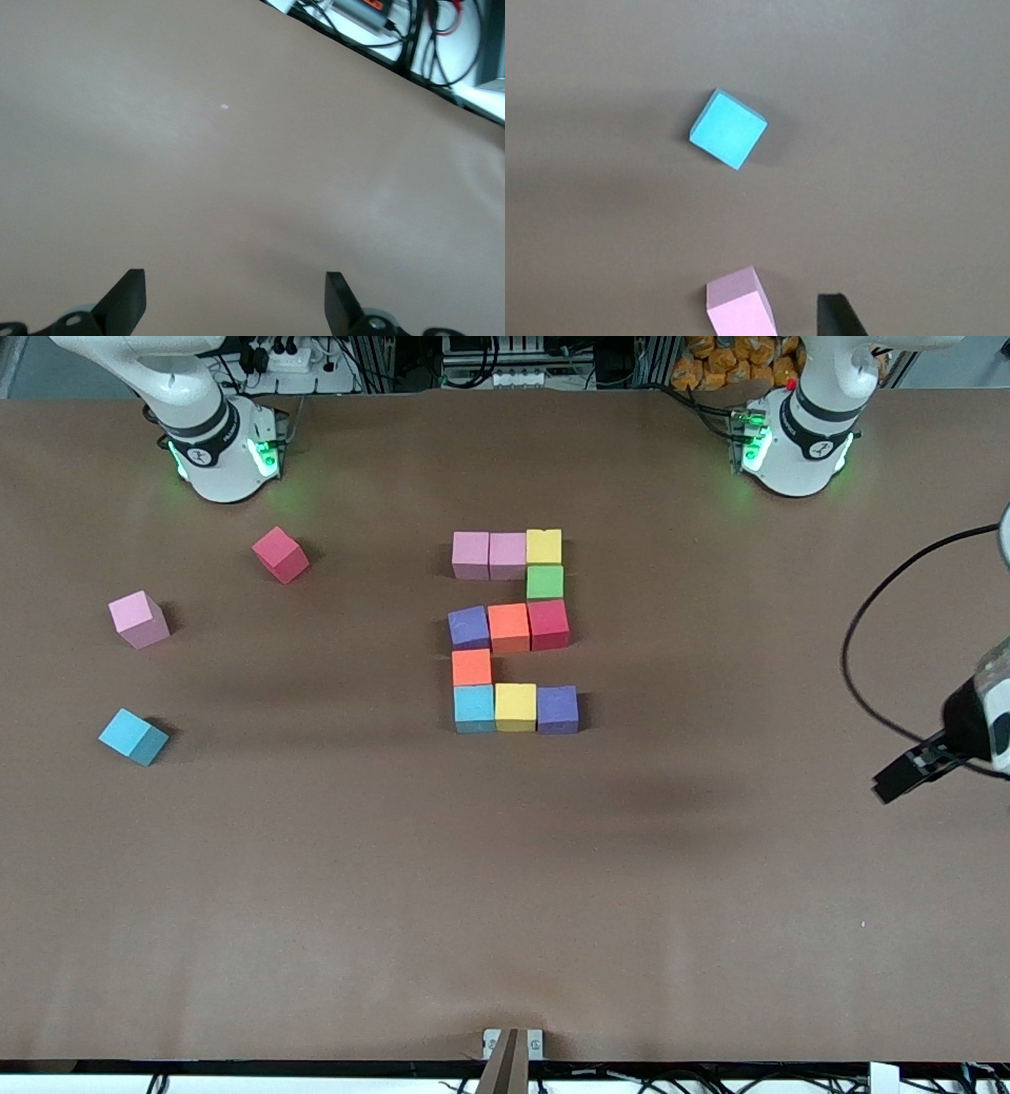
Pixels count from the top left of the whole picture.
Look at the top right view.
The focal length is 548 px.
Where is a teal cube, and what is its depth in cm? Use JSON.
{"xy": [728, 130], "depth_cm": 56.7}
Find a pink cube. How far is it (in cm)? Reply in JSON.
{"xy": [741, 309], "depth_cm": 58.5}
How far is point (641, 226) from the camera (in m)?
0.639
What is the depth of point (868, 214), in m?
0.635
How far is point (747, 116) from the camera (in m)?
0.565
